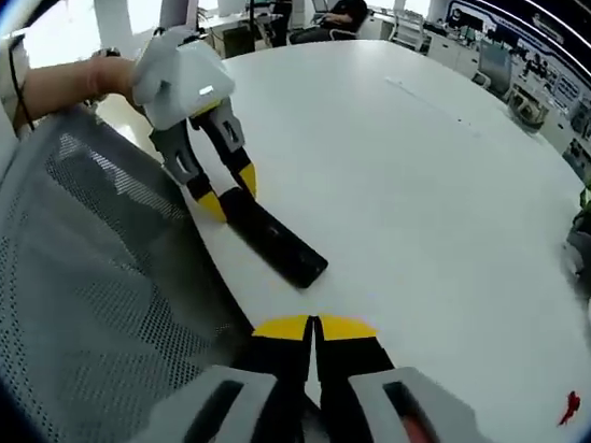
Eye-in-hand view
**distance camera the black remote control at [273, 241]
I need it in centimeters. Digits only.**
23.3

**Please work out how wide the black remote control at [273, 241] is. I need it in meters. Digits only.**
0.038

